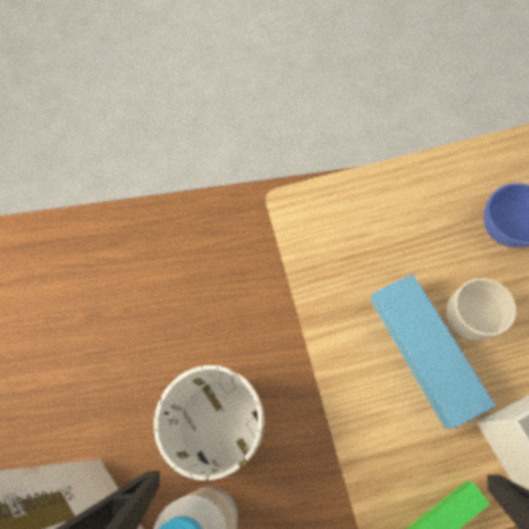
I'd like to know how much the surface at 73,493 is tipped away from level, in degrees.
90
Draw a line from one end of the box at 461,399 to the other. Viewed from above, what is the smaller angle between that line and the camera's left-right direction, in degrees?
65
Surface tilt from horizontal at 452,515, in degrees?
1
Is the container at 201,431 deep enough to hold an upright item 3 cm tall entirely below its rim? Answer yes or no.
Yes.
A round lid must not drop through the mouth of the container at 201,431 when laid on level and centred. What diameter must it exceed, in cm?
7
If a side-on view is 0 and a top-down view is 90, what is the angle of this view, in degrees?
69
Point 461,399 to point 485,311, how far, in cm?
9
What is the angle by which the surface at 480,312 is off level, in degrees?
0
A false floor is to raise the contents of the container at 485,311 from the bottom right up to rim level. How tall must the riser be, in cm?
2
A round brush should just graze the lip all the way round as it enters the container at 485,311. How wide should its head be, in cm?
4
